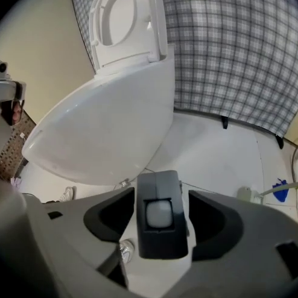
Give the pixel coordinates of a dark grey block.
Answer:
(160, 233)

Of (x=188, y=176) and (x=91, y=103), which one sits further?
(x=188, y=176)

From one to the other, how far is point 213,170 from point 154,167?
31.6cm

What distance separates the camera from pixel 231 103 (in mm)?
414

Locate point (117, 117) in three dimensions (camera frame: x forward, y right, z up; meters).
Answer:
(0.226, -0.083, 0.081)

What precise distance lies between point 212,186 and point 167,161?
0.268 metres

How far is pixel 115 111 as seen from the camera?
217 millimetres

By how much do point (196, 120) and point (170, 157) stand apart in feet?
1.214

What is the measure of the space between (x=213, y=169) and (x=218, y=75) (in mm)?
543

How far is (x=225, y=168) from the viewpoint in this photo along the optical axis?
38.4 centimetres

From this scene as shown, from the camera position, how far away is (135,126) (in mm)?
295

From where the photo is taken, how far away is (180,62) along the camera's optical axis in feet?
1.299

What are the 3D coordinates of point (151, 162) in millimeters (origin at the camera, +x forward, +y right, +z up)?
(513, 15, -80)

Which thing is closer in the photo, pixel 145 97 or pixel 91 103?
pixel 91 103

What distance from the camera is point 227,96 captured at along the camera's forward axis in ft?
1.301

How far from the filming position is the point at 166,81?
0.312 meters

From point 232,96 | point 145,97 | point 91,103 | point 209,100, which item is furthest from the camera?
point 209,100

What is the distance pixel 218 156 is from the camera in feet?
1.411
